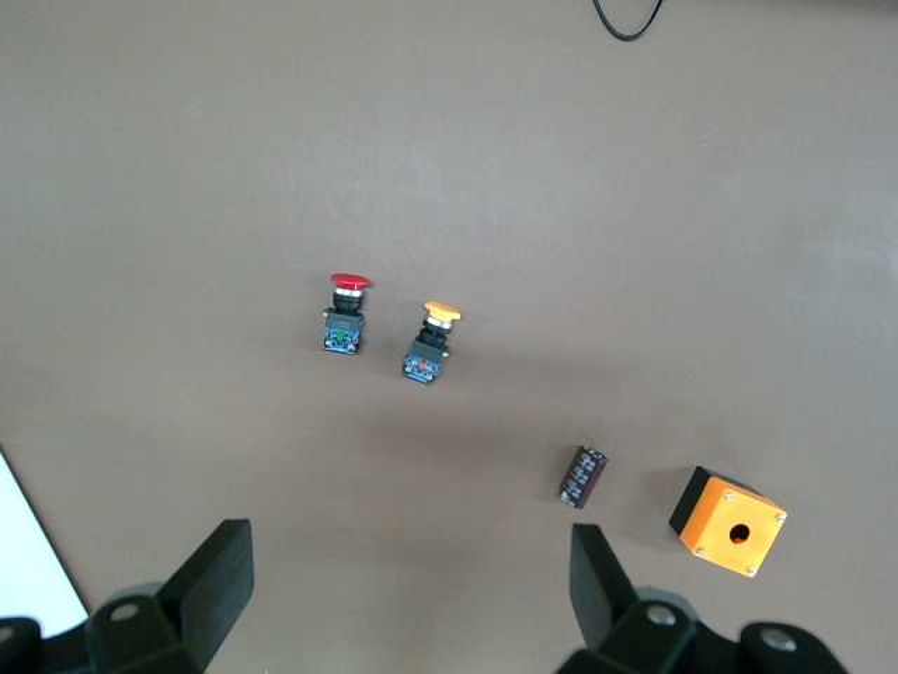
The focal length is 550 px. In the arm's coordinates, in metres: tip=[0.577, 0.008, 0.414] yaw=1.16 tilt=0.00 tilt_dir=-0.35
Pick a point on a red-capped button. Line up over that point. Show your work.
Red-capped button: pixel (351, 281)
Spot straight below the gripper: (438, 352)
Gap right in the image ≈ -0.085 m
Gap up in the image ≈ 0.072 m
Image right, in the arm's axes = (cos(yaw), sin(yaw)) = (cos(1.16), sin(1.16)) = (0.399, 0.917)
Image up, in the arm's axes = (-sin(yaw), cos(yaw)) = (-0.917, 0.399)
Move = gap right * image right + gap up * image up = -0.085 * (0.399, 0.917) + 0.072 * (-0.917, 0.399) = (-0.100, -0.049) m
New position = tip + move = (0.577, 0.008) + (-0.100, -0.049) = (0.477, -0.041) m
Distance to move = sqrt((-0.100)^2 + (-0.049)^2) = 0.111 m
Lined up to begin with (within 0.02 m)? 0.111 >= 0.02, so no
